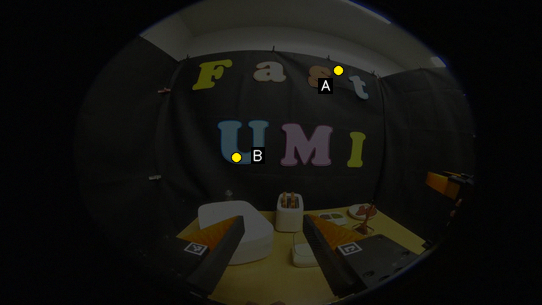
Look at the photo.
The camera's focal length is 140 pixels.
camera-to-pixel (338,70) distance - 843 mm
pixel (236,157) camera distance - 844 mm
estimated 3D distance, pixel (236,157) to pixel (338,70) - 1177 mm
